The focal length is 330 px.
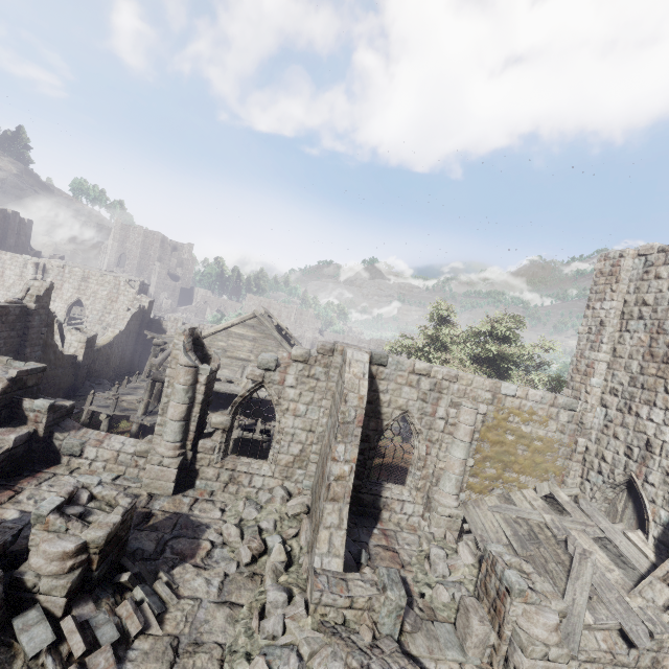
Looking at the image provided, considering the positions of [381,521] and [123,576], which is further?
[381,521]

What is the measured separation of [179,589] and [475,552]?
8891mm

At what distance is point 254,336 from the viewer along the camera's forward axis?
2006cm

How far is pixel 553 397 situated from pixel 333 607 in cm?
1068

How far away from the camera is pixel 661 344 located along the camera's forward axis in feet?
35.9

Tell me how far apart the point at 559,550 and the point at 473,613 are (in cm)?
445

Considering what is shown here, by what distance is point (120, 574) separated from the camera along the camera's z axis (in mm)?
7047

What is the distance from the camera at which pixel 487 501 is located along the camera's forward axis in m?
12.6

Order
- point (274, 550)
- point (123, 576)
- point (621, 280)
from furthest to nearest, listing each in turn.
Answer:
point (621, 280)
point (274, 550)
point (123, 576)

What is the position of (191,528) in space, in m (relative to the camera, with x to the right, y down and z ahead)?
(-4.17, 5.66, 9.77)

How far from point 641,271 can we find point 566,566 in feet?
33.9

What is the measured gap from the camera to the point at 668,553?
30.2ft

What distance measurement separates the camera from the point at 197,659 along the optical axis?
637cm

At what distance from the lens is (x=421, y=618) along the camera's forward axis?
8.49 meters

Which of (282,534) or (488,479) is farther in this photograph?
(488,479)

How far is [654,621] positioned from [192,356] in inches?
565

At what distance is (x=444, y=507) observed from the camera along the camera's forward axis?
11.9 meters

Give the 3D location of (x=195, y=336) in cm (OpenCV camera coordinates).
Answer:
(-506, 6, 1223)

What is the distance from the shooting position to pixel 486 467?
12.7 metres

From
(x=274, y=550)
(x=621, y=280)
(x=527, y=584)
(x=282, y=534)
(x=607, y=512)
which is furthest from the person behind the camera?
(x=621, y=280)

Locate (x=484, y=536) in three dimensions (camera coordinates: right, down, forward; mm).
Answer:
(4957, 6685, 11055)

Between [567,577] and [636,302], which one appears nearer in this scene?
[567,577]

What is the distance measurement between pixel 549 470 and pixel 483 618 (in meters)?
7.30
